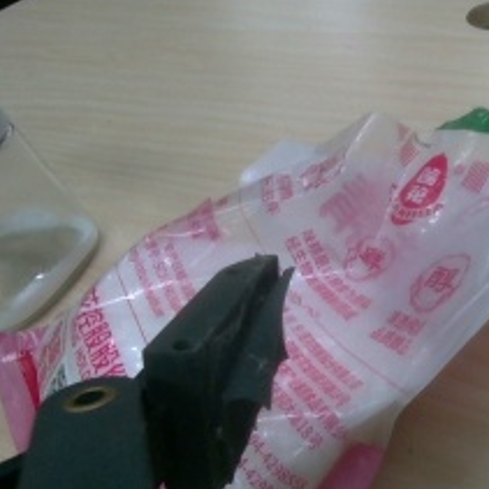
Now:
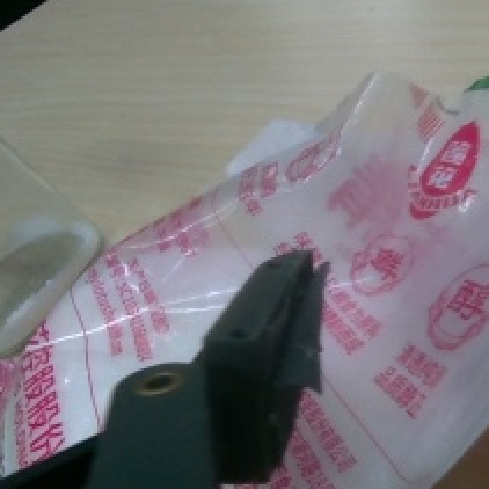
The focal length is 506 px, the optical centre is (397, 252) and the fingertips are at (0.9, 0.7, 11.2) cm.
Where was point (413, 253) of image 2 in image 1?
[394, 250]
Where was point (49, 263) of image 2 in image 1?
[48, 253]
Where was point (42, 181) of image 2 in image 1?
[53, 177]
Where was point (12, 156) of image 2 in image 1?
[32, 153]
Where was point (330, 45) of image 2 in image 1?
[310, 75]
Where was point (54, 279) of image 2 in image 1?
[54, 268]
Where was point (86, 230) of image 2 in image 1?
[87, 224]
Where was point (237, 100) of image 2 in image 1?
[224, 117]
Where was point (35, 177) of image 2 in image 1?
[48, 173]
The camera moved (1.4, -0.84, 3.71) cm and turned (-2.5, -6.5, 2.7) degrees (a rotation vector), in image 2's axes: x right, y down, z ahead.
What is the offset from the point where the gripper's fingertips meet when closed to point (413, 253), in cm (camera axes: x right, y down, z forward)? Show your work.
In image 1: (394, 250)
Lens distortion: small
Without the rotation = (394, 250) rotated by (2.5, 6.5, -2.7) degrees = (451, 227)
Shift in x = 451 - 413 = 38 px
Pixels from centre = 451 - 397 = 54 px
Depth = (focal length * move right - pixels from centre * move ahead) / shift = (506 * 1.4 - 54 * 3.71) / 38 = (708.4 - 200.34) / 38 = 508.06 / 38 = 13.4 cm
Right of the camera = (x - centre x) * depth / focal length = (413 - 397) * 13.4 / 506 = 0.4 cm
Down from the camera = (y - centre y) * depth / focal length = (253 - 252) * 13.4 / 506 = 0.0 cm
Offset = (right, down, depth) - fingertips = (0.4, 0.0, 13.4) - (0.9, 0.7, 11.2) = (-0.5, -0.7, 2.2) cm
Between the fingers? no
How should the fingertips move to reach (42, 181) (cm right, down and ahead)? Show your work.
In image 1: (53, 177)
Lens distortion: small
Without the rotation = (53, 177) rotated by (2.5, 6.5, -2.7) degrees = (126, 174)
Shift in x = 126 - 42 = 84 px
Pixels from centre = 126 - 397 = -271 px
Depth = (focal length * move right - pixels from centre * move ahead) / shift = (506 * 1.4 - (-271) * 3.71) / 84 = (708.4 - (-1005.41)) / 84 = 1713.81 / 84 = 20.4 cm
Right of the camera = (x - centre x) * depth / focal length = (42 - 397) * 20.4 / 506 = -14.3 cm
Down from the camera = (y - centre y) * depth / focal length = (181 - 252) * 20.4 / 506 = -2.9 cm
Offset = (right, down, depth) - fingertips = (-14.3, -2.9, 20.4) - (0.9, 0.7, 11.2) = (-15.2, -3.6, 9.2) cm
Between the fingers? no
